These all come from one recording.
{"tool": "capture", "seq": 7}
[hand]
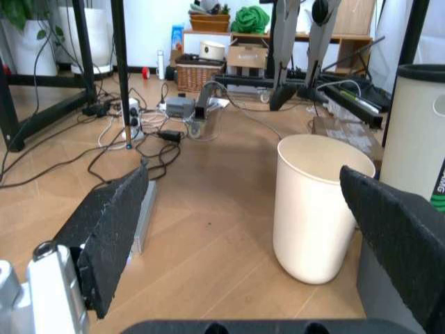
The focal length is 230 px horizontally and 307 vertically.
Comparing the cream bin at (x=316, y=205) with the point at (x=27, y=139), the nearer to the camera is the cream bin at (x=316, y=205).
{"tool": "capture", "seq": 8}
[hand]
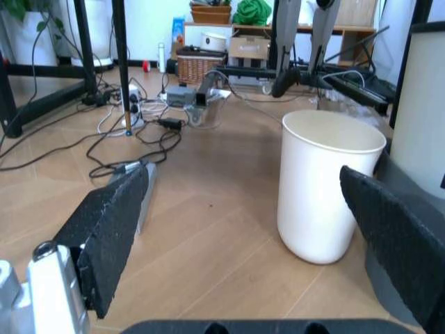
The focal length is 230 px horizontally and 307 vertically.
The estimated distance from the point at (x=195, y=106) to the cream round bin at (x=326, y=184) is 866 mm.
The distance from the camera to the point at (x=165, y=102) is 1555 mm.
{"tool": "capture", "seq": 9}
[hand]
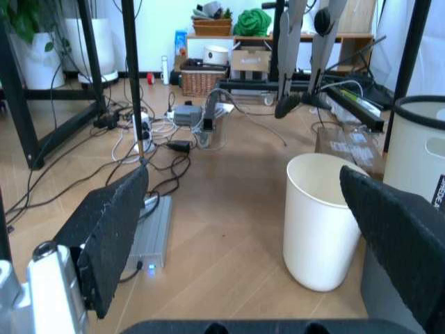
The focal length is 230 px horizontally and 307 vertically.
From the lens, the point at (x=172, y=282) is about 674 mm away.
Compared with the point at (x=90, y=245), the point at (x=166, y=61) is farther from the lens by 2307 mm.
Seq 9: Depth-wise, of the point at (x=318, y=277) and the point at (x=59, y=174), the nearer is the point at (x=318, y=277).
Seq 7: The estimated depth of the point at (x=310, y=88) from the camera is 1241 mm.
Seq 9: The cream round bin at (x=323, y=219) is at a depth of 532 mm.
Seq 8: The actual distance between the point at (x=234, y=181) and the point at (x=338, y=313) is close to 463 mm.
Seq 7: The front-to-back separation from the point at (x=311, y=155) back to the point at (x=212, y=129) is 733 mm.
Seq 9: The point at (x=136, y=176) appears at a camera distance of 111 mm.
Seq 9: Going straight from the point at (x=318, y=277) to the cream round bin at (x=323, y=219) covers 146 mm.
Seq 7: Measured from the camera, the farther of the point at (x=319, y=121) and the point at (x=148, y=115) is the point at (x=148, y=115).
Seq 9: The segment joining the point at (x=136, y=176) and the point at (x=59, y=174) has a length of 1257 mm.
